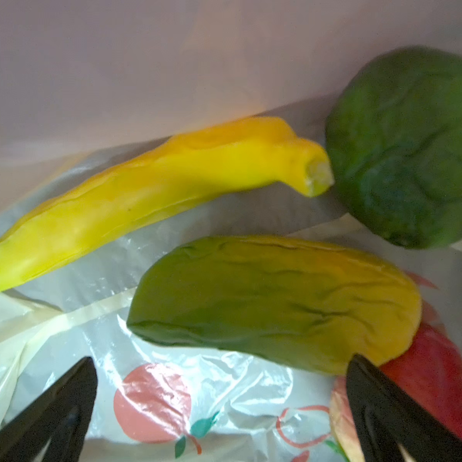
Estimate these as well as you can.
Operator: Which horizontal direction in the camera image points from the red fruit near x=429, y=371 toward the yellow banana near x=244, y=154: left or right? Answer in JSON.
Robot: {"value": "left"}
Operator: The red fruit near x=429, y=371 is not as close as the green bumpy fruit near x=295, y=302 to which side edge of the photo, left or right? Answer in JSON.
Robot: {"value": "left"}
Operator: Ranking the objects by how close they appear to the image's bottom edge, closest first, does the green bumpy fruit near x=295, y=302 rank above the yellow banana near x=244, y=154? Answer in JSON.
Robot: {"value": "yes"}
